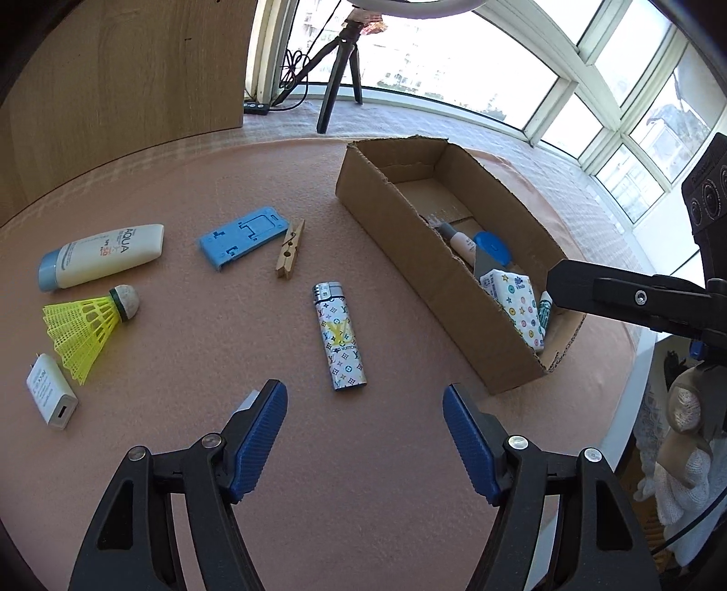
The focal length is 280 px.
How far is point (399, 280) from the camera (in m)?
0.242
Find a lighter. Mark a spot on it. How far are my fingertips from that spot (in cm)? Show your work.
Where the fingertips would meet: at (364, 383), depth ≈ 13.1 cm
Lighter: at (336, 331), depth ≈ 19.2 cm
Forward = object depth − fingertip depth = 19.2 − 13.1 = 6.1 cm
Right of the fingertips ≈ -1.9 cm
Down from the fingertips ≈ -2.0 cm
Distance = √(forward² + right² + down²) = √(6.1² + (-1.9)² + (-2.0)²) = 6.7 cm
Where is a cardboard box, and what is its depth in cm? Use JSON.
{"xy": [427, 179], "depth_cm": 33.5}
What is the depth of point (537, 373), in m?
0.164
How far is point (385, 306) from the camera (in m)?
0.226
